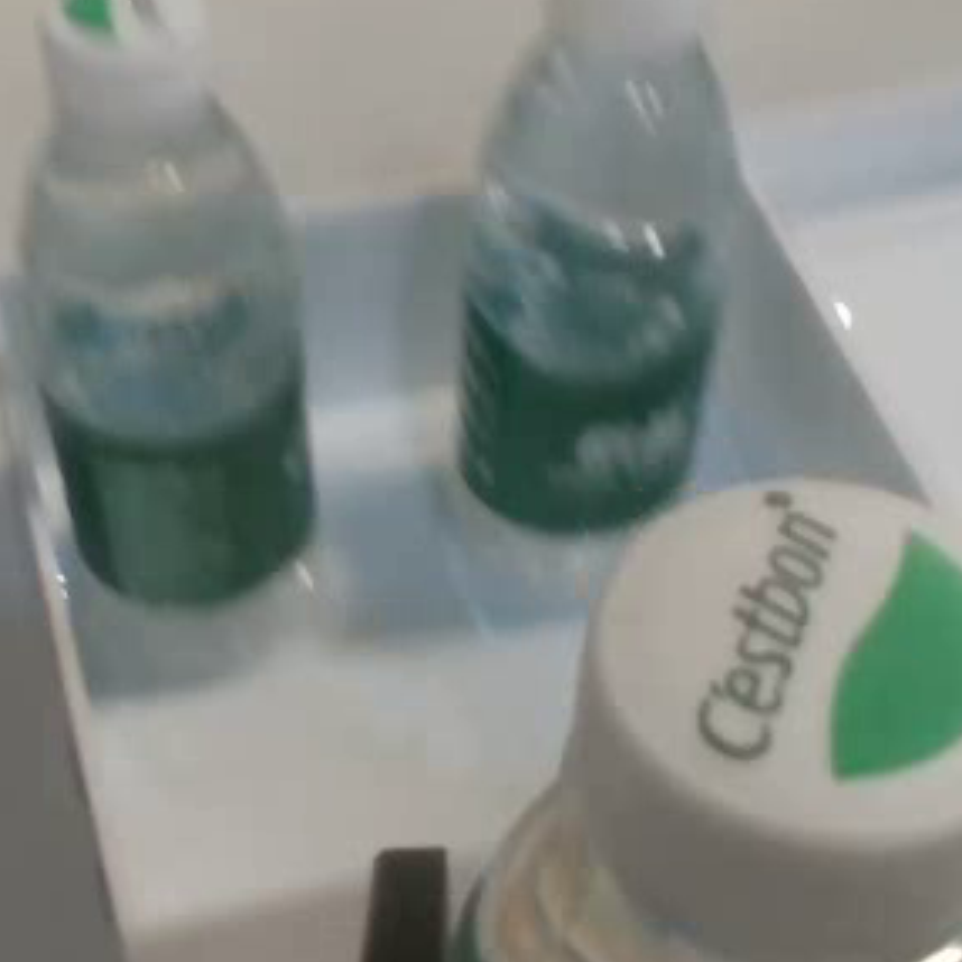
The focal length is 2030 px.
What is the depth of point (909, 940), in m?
0.14
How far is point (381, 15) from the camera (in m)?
0.68
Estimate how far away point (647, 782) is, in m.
0.14
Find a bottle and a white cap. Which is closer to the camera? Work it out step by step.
Bottle: pixel (159, 260), depth ≈ 39.9 cm
White cap: pixel (815, 741), depth ≈ 13.8 cm
Depths: 13.8 < 39.9
Answer: white cap
